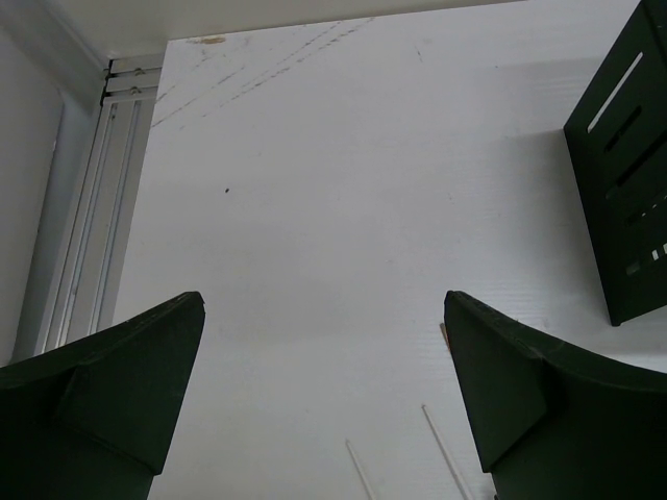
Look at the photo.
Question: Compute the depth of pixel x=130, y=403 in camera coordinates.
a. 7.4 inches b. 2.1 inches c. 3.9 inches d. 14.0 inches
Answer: c

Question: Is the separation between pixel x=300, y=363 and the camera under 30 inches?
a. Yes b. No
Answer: a

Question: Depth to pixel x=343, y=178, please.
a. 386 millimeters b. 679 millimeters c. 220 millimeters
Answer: a

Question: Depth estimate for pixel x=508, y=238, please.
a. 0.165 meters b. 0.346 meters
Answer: b

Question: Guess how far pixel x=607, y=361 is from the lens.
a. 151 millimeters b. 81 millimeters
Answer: b

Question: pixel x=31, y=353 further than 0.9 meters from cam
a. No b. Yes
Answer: a

